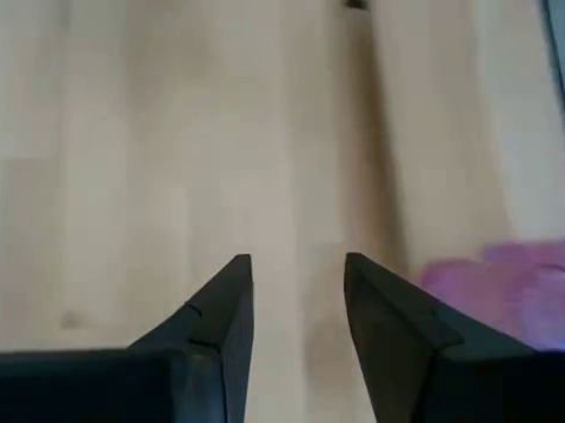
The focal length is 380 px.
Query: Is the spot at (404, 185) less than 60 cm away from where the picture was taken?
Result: Yes.
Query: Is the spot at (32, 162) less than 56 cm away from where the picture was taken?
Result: Yes.
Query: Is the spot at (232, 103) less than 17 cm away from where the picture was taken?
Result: No.
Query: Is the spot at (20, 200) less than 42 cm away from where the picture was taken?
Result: Yes.
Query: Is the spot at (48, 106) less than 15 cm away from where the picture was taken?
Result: No.
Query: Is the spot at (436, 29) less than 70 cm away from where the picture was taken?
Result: Yes.
